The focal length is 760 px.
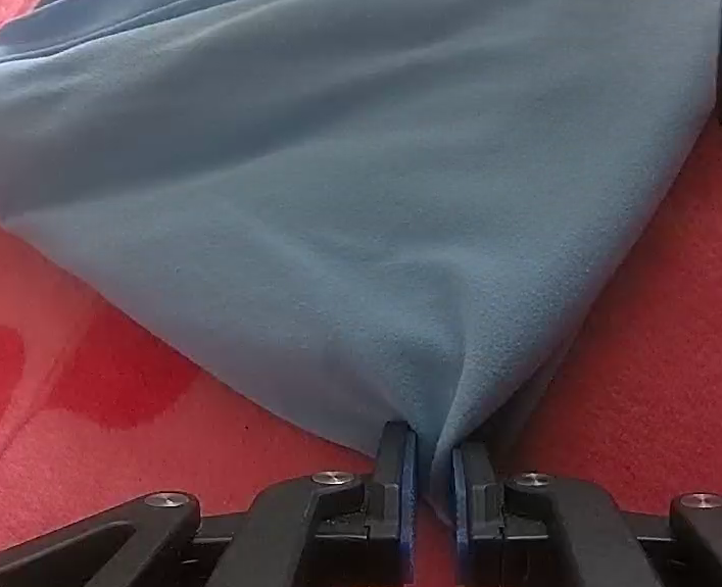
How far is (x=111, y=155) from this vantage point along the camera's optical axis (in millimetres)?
212

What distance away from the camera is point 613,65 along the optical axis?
18.2 cm

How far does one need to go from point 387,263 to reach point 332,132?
47 millimetres

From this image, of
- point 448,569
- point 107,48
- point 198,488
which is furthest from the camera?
point 107,48

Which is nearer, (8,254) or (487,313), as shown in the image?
(487,313)

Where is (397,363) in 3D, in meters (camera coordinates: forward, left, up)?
(0.154, -0.007, -0.014)

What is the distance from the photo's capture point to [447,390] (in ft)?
0.486

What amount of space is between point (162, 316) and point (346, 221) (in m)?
0.053

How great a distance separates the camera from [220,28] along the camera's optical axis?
213 mm

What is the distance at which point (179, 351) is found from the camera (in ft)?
0.626

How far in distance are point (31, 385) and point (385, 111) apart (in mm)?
132

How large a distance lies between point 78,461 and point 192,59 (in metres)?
0.117

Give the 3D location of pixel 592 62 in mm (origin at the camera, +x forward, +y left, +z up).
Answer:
(184, -59, 60)

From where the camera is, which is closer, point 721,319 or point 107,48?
point 721,319

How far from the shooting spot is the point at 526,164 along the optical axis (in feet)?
0.573

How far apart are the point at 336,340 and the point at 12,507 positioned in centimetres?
11.1

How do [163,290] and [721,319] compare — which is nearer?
[721,319]

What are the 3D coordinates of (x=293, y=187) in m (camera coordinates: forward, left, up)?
(0.193, 0.017, 0.027)

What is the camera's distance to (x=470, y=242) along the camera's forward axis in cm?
16.6

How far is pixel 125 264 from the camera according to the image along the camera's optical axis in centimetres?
19.9

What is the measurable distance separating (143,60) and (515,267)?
13.1cm

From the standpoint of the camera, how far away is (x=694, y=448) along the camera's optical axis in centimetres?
14.5

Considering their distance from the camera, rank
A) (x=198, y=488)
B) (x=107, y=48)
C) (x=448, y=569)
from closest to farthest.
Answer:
(x=448, y=569), (x=198, y=488), (x=107, y=48)
